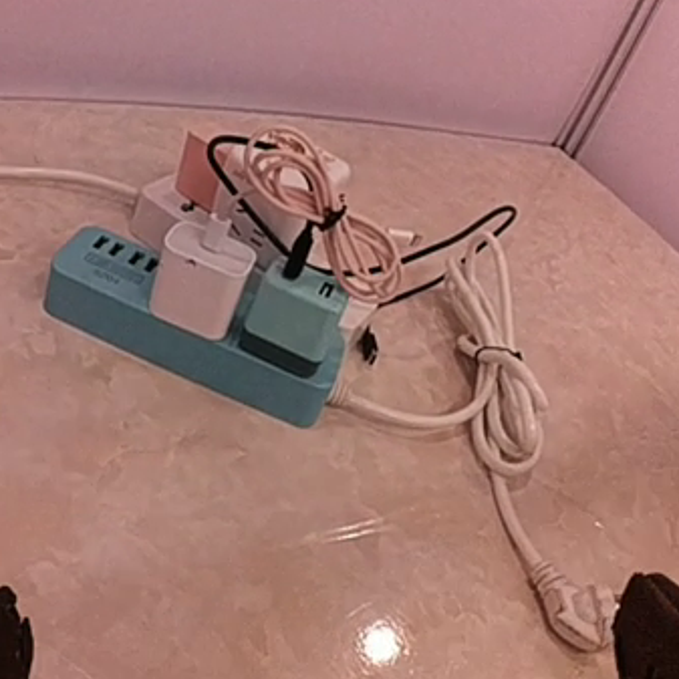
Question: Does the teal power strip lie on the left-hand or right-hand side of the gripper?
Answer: left

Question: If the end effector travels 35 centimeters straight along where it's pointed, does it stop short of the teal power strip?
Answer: no

